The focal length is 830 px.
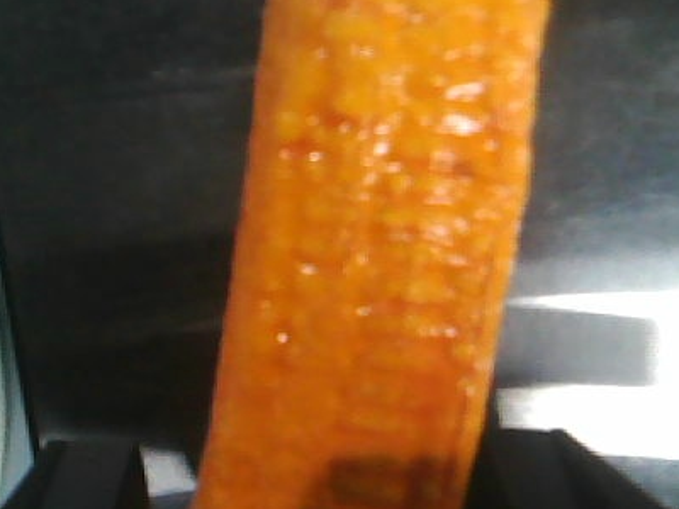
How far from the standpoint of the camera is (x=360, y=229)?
0.324ft

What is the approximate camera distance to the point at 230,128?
0.455 ft

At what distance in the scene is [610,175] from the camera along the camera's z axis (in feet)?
0.45

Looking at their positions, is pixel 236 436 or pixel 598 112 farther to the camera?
pixel 598 112

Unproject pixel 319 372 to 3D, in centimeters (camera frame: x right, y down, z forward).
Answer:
(-0.2, 1.4, 10.1)

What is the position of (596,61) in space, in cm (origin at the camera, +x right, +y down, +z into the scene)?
(4.0, -3.0, 13.4)

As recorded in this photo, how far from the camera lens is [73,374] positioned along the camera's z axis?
14.6cm

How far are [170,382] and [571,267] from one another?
2.79 inches

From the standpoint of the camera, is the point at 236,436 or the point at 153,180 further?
the point at 153,180

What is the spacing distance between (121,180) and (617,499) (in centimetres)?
9.1

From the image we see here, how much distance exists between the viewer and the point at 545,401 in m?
0.14

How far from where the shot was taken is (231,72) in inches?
5.40

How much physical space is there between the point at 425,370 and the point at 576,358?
50mm

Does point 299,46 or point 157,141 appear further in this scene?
point 157,141

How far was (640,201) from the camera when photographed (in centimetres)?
13.7

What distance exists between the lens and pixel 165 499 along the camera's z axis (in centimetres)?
14.9

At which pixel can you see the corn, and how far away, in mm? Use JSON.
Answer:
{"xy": [386, 272], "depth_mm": 99}

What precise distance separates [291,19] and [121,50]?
0.05 meters
